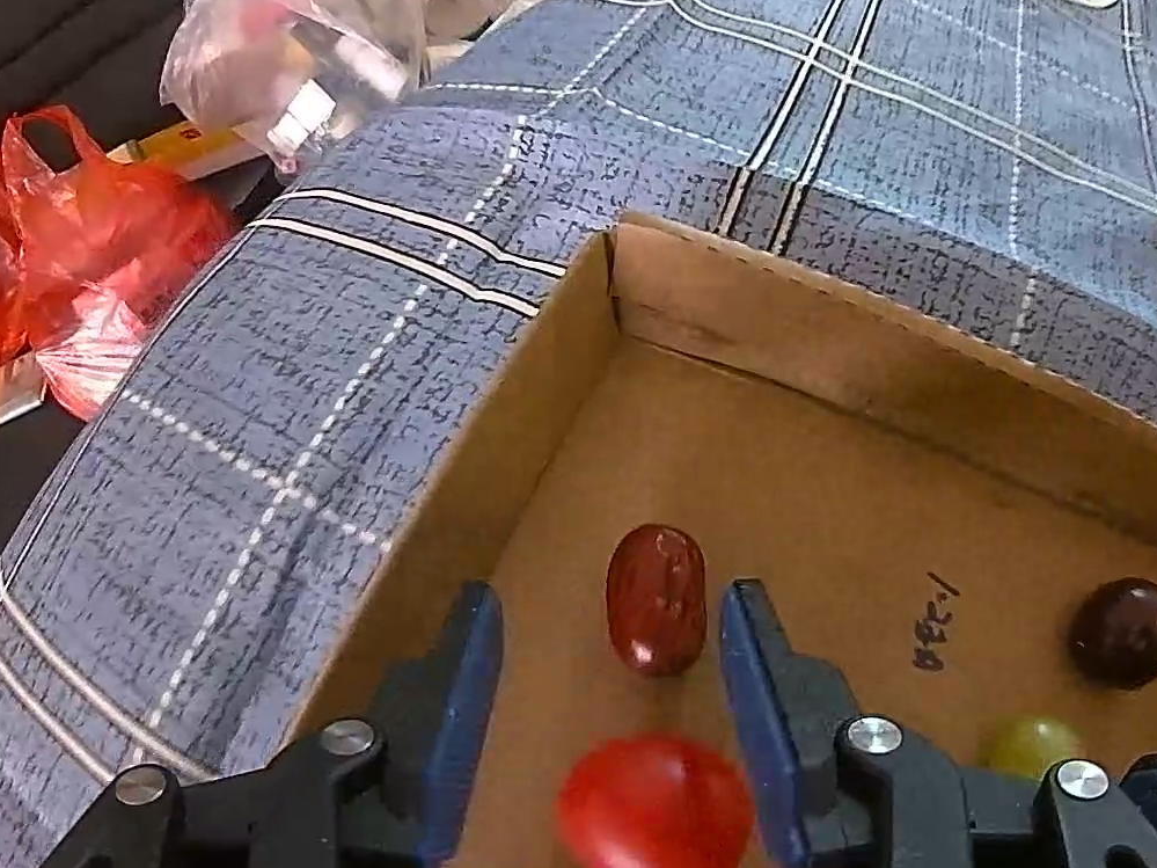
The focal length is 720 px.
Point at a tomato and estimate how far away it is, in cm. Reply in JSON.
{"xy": [654, 819], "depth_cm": 10.5}
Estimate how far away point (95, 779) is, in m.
0.117
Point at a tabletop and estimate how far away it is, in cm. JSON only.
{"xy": [876, 117], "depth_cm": 22.7}
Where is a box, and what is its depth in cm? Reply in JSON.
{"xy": [989, 398], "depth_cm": 14.7}
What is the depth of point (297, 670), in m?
0.142
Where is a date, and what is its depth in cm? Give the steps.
Location: (654, 603)
Edge pixels: (656, 524), (656, 677)
Span in pixels = 677 - 524 = 153 px
Physical span: about 3.1 cm
Depth = focal length * physical span / span in pixels = 720 * 3.1 / 153 = 14.6 cm
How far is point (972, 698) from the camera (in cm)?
13.7
